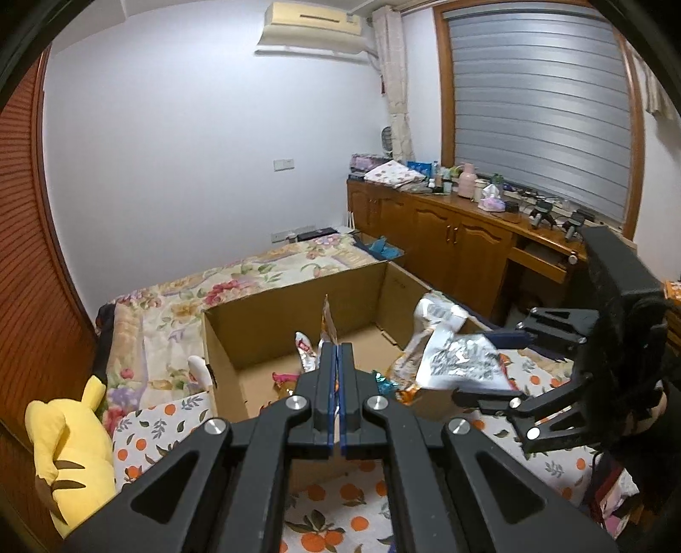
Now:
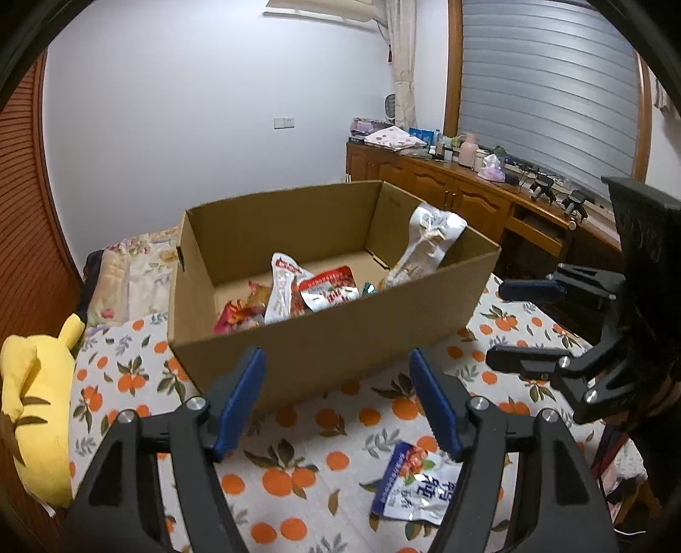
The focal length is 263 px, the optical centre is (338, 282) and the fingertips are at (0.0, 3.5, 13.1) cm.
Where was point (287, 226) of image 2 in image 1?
[301, 311]
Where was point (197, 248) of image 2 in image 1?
[218, 343]
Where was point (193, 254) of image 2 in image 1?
[217, 352]
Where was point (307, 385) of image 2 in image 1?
[332, 467]
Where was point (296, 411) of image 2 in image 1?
[323, 488]
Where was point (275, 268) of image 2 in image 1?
[299, 350]
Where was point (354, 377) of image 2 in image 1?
[370, 458]
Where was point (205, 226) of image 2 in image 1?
[224, 322]
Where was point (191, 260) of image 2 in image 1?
[216, 361]
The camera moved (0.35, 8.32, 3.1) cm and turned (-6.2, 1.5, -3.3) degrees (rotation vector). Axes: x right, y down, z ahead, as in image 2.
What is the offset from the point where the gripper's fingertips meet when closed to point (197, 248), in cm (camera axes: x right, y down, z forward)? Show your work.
Same point in image 1: (218, 343)
Lens distortion: too large to triangulate
Depth ≈ 30.0 cm
Right of the camera ≈ -18.1 cm
Down from the camera ≈ -4.4 cm
From the fingertips = (right, down, depth) - fingertips = (-18.1, -4.4, 30.0) - (0.0, 3.5, 13.1) = (-18.1, -7.9, 16.9) cm
Between the fingers? no
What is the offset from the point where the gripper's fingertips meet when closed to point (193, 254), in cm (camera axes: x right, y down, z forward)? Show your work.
Same point in image 1: (217, 352)
Lens distortion: too large to triangulate
Depth ≈ 26.8 cm
Right of the camera ≈ -16.6 cm
Down from the camera ≈ -3.2 cm
From the fingertips = (right, down, depth) - fingertips = (-16.6, -3.2, 26.8) - (0.0, 3.5, 13.1) = (-16.6, -6.7, 13.7) cm
Between the fingers? no
